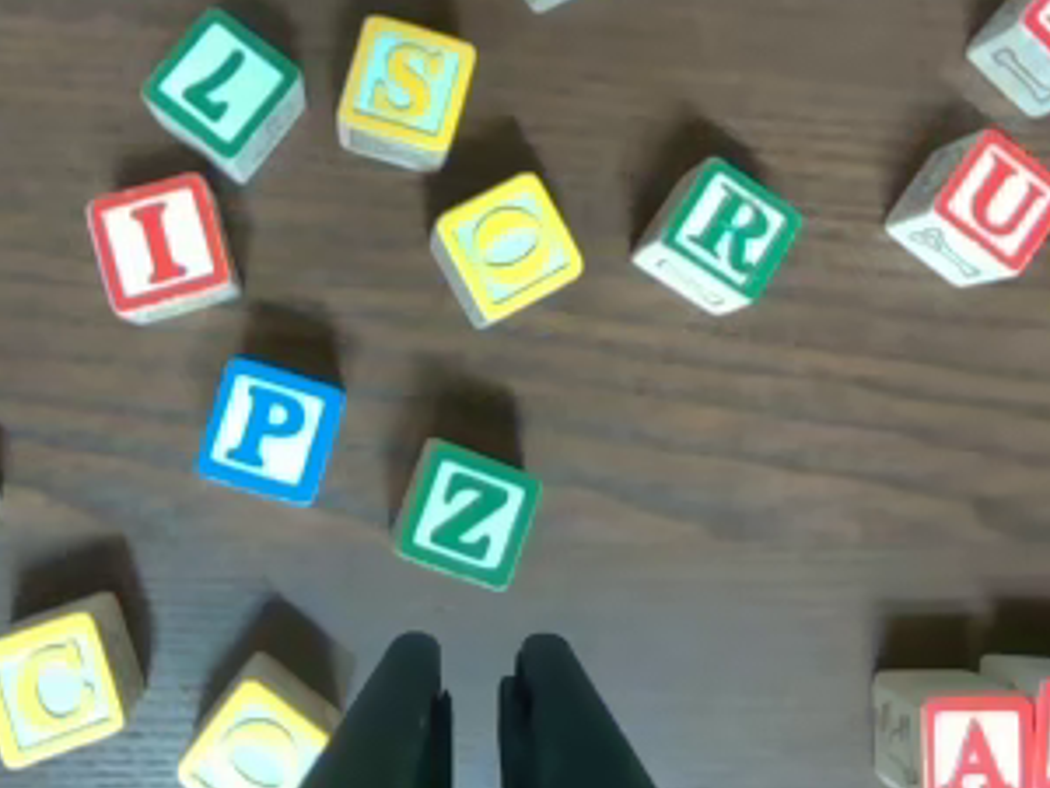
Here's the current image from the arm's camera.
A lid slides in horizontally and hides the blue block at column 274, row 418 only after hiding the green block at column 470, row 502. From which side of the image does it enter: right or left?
Right.

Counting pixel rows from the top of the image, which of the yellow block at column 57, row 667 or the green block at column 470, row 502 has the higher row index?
The yellow block.

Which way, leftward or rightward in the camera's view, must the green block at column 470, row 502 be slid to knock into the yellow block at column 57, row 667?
Leftward.

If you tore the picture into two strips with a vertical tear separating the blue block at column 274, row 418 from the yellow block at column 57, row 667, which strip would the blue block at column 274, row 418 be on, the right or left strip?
Right.

